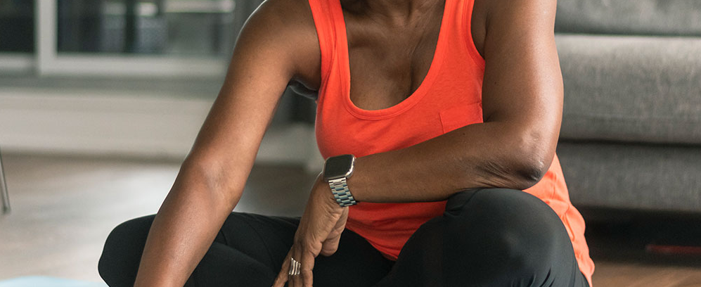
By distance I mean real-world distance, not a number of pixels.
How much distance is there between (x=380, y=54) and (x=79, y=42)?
3.48m

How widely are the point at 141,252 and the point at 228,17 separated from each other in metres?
3.17

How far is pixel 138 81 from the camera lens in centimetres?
463

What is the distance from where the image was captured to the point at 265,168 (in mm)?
4088

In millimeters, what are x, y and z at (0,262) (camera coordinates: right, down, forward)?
(-698, 237, 2354)

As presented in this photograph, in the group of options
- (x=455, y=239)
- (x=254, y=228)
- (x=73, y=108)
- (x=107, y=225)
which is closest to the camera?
(x=455, y=239)

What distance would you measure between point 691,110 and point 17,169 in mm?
2540

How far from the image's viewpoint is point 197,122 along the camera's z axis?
4.43m

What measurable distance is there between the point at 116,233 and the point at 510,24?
56 cm

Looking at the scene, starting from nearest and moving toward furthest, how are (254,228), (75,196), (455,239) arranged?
(455,239) < (254,228) < (75,196)

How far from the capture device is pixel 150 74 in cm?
461

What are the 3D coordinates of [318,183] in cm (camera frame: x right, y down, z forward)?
(-4, 5, 139)

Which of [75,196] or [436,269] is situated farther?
[75,196]

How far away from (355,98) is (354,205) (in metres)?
0.14

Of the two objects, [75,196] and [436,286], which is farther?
[75,196]

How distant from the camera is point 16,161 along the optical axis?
4264 mm

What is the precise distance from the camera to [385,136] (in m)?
1.46

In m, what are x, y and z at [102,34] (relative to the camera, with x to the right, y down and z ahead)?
(-1.01, -0.44, 4.75)

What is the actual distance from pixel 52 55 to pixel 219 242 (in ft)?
11.4

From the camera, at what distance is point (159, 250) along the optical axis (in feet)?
4.24

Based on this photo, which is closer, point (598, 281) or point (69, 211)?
point (598, 281)

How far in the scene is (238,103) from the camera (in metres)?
1.40

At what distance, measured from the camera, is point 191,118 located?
4431 mm
